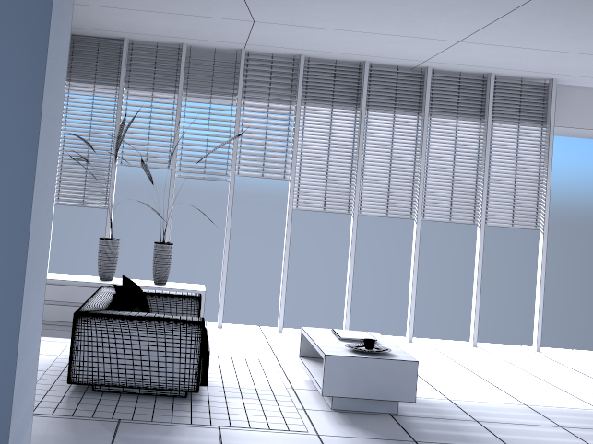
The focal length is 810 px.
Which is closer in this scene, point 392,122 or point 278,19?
point 278,19

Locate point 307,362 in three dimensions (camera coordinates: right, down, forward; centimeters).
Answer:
(8, 111, 659)

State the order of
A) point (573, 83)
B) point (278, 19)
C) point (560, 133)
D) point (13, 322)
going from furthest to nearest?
point (560, 133) > point (573, 83) > point (278, 19) > point (13, 322)

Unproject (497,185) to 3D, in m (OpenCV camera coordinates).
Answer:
(2.26, -0.42, 9.34)

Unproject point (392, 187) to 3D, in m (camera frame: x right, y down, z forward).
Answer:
(1.07, -0.39, 9.18)

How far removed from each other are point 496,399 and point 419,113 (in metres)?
3.67

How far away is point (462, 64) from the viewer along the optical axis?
884 centimetres

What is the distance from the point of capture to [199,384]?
18.2 feet

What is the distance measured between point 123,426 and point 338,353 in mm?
1613

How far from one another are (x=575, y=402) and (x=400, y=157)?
3383 millimetres

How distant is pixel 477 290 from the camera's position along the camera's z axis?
30.2ft

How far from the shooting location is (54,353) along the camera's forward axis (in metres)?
6.72

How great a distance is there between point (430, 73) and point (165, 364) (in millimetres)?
5021

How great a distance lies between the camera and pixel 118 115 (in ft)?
28.3

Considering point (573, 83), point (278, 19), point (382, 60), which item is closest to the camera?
point (278, 19)

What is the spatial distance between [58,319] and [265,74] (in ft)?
11.2

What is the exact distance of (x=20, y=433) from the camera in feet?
7.88

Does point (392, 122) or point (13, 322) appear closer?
point (13, 322)

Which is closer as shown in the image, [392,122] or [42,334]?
[42,334]

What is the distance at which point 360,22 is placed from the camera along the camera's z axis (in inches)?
282

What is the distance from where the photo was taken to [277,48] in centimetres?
864

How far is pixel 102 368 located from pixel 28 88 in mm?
3245

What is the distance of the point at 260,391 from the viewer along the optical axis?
20.0 feet
